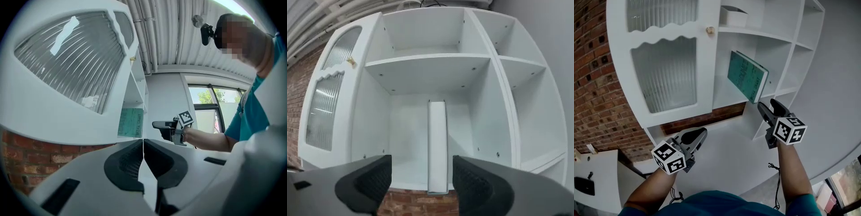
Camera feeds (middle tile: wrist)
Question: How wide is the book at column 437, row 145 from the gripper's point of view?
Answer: I'd put it at 3.3cm.

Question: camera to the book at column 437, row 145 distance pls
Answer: Depth: 15.9cm.

